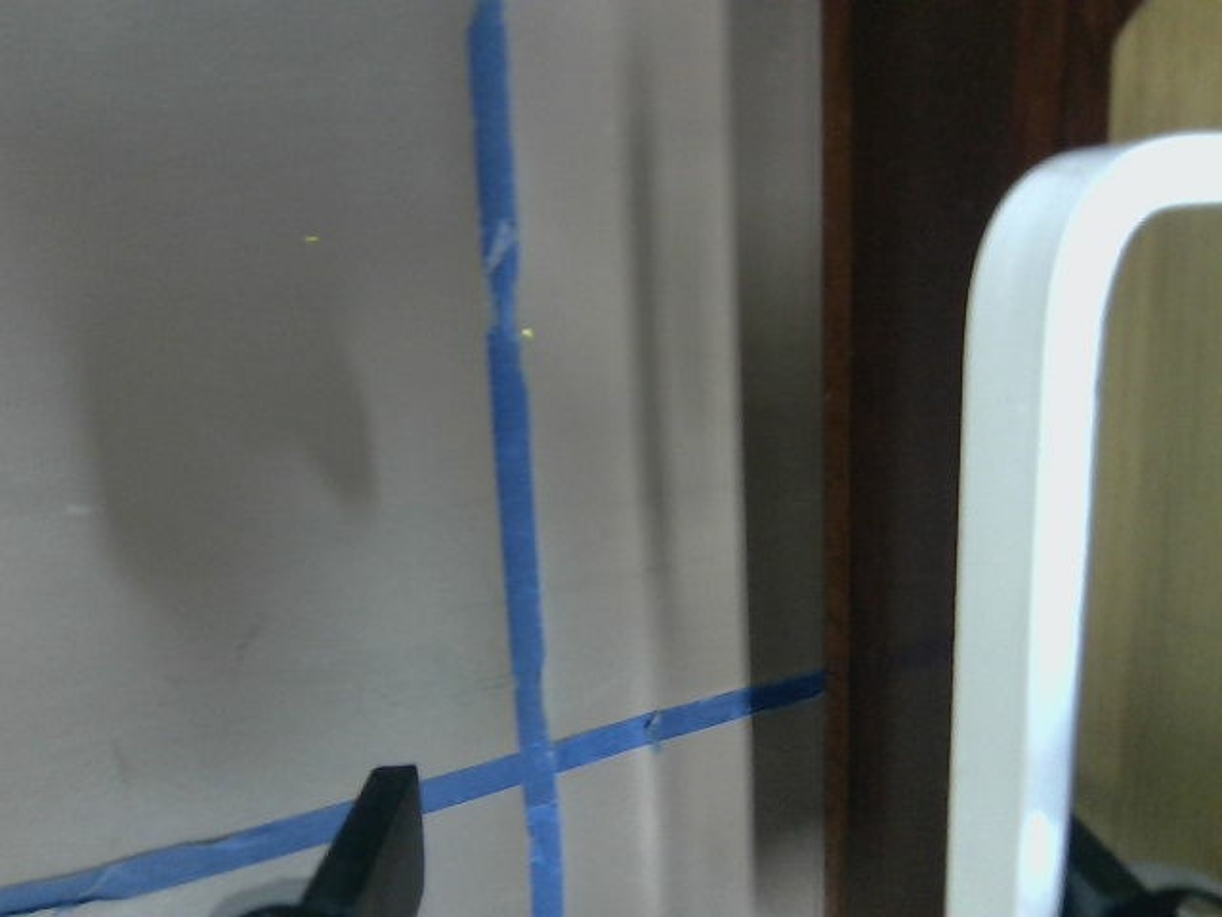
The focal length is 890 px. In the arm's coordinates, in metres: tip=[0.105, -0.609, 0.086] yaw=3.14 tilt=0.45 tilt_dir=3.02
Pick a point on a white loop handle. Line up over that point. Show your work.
White loop handle: pixel (1024, 575)
Spot straight below the gripper: (517, 624)
Offset right in the picture ≈ 0.045 m
Offset up in the picture ≈ 0.040 m
Picture right, in the arm's axes = (cos(yaw), sin(yaw)) = (cos(3.14), sin(3.14)) = (-1.000, 0.002)
Picture up, in the arm's axes = (-sin(yaw), cos(yaw)) = (-0.002, -1.000)
Move = offset right × picture right + offset up × picture up = 0.045 × (-1.000, 0.002) + 0.040 × (-0.002, -1.000) = (-0.045, -0.040) m
New position = tip + move = (0.105, -0.609) + (-0.045, -0.040) = (0.060, -0.649) m
Distance to move = √((-0.045)² + (-0.040)²) = 0.060 m
Lined up to begin with (within 0.02 m)? 0.060 ≥ 0.02, so no
